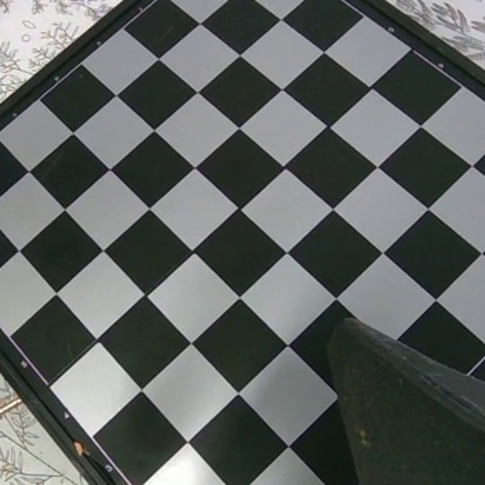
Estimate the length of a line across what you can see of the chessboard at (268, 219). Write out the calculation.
Actual size ≈ 31.1 cm
Edge pixels: (57, 437), (440, 42)
Size in pixels = √((440 − 57)² + (437 − 42)²) = 550 px
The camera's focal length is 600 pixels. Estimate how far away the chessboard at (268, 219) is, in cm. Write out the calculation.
Depth = focal length × actual size ÷ size in pixels = 600 × 31.1 ÷ 550 = 33.9 cm
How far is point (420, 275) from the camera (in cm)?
30.9
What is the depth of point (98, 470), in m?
0.304
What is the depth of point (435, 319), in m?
0.302
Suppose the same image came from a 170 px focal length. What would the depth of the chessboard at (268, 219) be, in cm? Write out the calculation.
Depth = focal length × actual size ÷ size in pixels = 170 × 31.1 ÷ 550 = 9.6 cm
